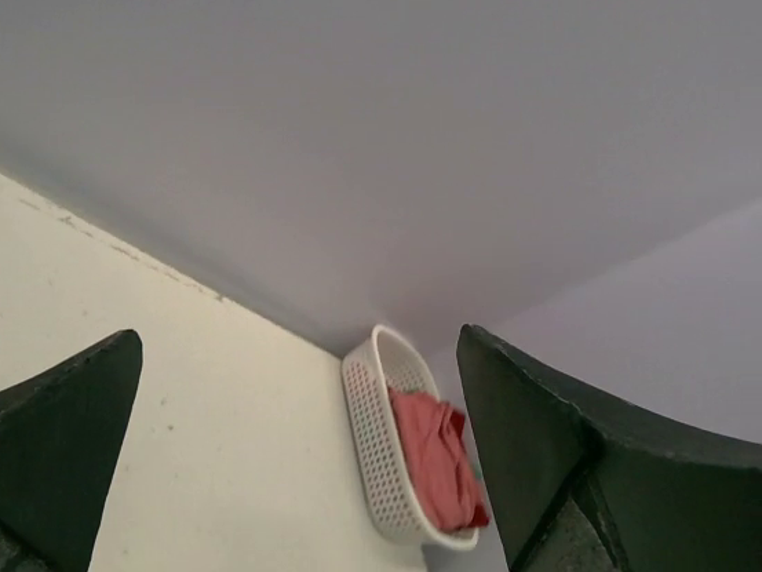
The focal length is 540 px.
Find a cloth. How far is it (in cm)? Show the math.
Pixel: (429, 423)
Edge pixels: (423, 393), (458, 529)
Size in pixels = sqrt((458 - 423)**2 + (529 - 393)**2) = 140 px
Physical size ~ 21.8 cm
Distance from the camera = focal length * physical size / size in pixels = 540 * 21.8 / 140 = 84.1 cm
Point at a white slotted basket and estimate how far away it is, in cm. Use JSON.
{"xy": [378, 426], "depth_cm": 81.4}
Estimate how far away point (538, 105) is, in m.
0.621
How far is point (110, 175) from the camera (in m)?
0.577
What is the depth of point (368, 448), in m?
0.814
